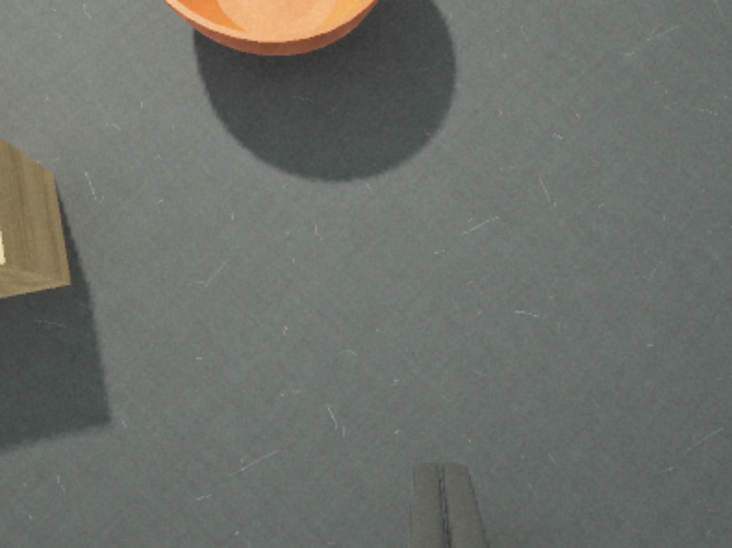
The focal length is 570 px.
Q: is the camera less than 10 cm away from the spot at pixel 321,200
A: no
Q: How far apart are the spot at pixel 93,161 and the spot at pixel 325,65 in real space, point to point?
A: 11.8 cm
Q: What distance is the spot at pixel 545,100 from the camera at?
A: 29.0 cm
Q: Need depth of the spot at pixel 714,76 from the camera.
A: 29.9 cm
